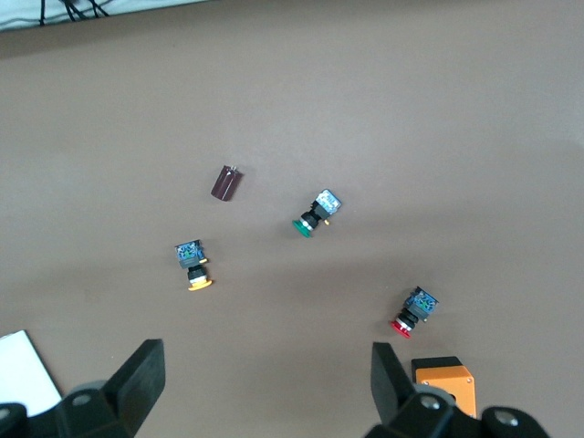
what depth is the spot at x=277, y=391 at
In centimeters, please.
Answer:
61.4
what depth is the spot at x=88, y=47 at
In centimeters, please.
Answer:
57.3
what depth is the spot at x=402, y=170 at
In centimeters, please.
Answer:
55.5
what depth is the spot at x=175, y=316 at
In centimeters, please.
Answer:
61.3
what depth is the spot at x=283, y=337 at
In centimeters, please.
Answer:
60.2
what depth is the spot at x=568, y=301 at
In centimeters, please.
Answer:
55.8
